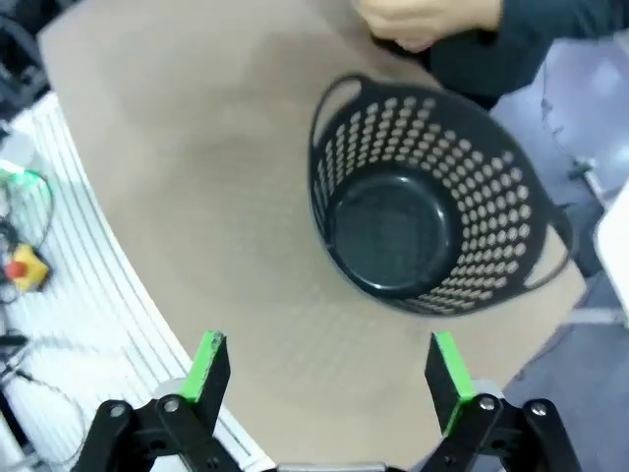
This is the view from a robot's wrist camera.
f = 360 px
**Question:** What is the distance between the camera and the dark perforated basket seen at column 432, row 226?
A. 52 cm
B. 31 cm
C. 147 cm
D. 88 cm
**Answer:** A.

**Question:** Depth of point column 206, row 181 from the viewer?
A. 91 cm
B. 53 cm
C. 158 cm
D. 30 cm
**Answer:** B.

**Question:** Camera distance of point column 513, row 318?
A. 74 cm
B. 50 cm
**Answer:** B.

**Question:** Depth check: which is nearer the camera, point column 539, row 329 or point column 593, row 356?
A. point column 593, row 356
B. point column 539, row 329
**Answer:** B.

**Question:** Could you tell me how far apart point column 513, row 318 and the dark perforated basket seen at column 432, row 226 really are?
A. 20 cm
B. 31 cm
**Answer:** A.

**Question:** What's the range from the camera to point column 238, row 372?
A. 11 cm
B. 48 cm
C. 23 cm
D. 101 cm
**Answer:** B.

